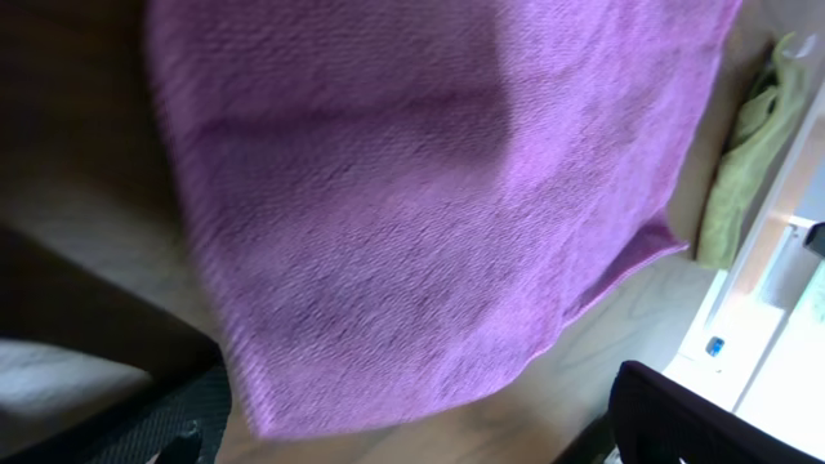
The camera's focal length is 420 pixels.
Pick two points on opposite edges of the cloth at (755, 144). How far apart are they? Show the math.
Physical size ≈ 23.5 cm
Edges: (701, 264), (793, 62)
Size in the image = √((793 − 701)² + (264 − 62)²) = 222 px
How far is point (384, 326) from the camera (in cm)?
11.9
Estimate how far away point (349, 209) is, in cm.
9.4
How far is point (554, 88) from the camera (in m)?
0.135
